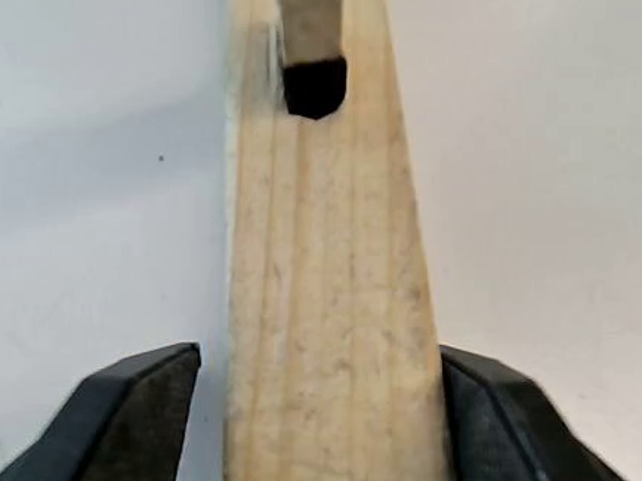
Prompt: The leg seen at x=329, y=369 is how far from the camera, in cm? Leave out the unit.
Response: 8.1

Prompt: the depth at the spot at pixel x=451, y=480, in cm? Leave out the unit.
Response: 7.3

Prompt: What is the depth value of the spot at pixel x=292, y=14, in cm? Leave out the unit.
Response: 9.2

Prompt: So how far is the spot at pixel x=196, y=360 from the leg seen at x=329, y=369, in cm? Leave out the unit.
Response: 2.8

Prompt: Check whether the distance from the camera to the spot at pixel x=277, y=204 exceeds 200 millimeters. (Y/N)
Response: N.

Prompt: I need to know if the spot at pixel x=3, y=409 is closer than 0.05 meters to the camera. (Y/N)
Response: N.

